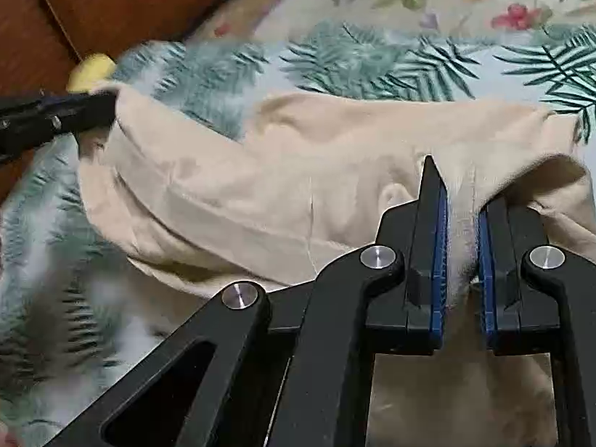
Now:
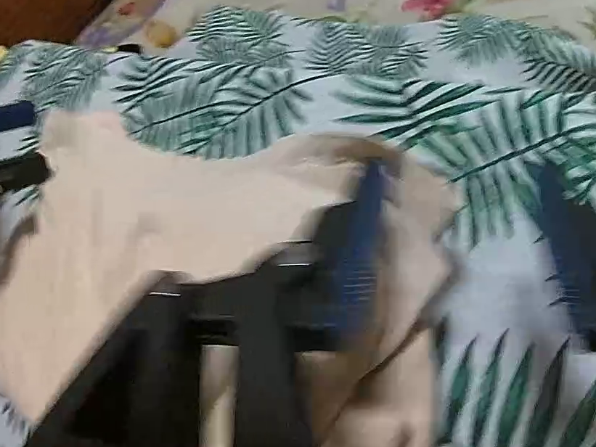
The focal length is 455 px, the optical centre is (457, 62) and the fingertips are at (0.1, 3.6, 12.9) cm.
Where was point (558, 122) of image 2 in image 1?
out of view
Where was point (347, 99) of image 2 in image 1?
[507, 60]
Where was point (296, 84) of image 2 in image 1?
[460, 54]
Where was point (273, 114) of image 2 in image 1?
[447, 74]
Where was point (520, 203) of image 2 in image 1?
out of view
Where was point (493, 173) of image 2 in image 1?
out of view
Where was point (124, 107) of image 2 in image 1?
[299, 82]
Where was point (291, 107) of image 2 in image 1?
[461, 68]
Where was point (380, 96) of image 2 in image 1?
[532, 56]
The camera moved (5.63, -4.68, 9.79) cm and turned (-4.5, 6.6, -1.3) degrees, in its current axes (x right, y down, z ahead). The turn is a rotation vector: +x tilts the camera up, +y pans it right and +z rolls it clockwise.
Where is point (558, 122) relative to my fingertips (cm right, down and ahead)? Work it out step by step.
In image 1: out of view, so can't triangulate
Estimated depth ≈ 18.4 cm
Right of the camera = (x − centre x) × depth / focal length = (558 − 457) × 18.4 / 455 = 4.1 cm
Down from the camera = (y − centre y) × depth / focal length = (122 − 62) × 18.4 / 455 = 2.4 cm
Offset = (right, down, depth) − fingertips = (4.1, 2.4, 18.4) − (0.1, 3.6, 12.9) = (4.0, -1.2, 5.5) cm
Would the fingertips close on that exact spot? no
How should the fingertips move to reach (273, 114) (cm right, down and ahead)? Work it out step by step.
In image 1: (447, 74)
Lens distortion: too large to triangulate
Estimated depth ≈ 20.3 cm
Right of the camera ≈ -8.8 cm
Down from the camera ≈ 2.5 cm
Offset = (right, down, depth) − fingertips = (-8.8, 2.5, 20.3) − (0.1, 3.6, 12.9) = (-8.9, -1.1, 7.4) cm
Would the fingertips close on that exact spot? no
